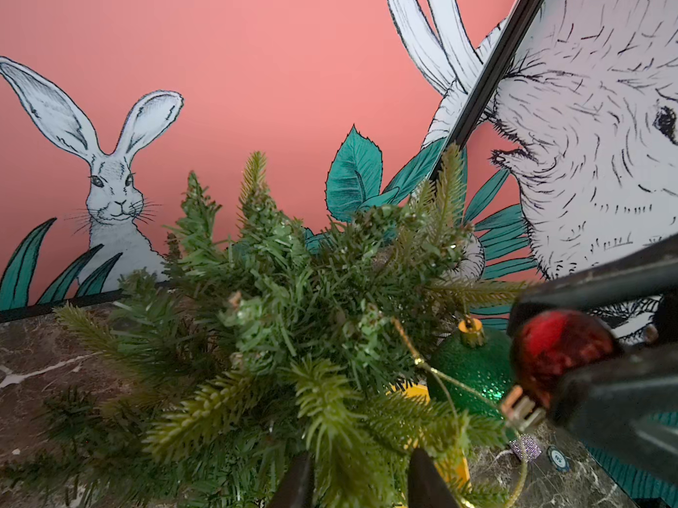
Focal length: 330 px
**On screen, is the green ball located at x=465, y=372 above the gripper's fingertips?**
yes

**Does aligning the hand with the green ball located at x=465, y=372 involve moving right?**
yes

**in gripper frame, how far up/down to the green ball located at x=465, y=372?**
down 2.4 centimetres

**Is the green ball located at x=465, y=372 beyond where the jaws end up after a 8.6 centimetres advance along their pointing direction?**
no

